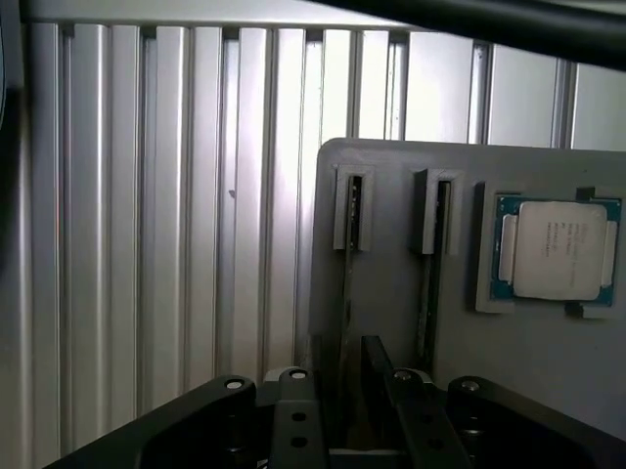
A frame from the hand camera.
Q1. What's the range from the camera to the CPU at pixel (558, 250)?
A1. Around 16.3 cm.

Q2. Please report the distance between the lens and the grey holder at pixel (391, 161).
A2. It's about 17.7 cm away.

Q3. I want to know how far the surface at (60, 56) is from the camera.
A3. Around 18.4 cm.

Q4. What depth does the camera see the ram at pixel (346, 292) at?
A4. Close to 16.9 cm.

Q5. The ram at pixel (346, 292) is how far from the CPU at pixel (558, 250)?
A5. Best guess: 9.3 cm.

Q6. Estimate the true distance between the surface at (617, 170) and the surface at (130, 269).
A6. Just about 23.5 cm.

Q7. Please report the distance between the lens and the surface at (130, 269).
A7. Depth: 19.0 cm.

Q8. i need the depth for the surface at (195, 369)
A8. That's 19.3 cm.

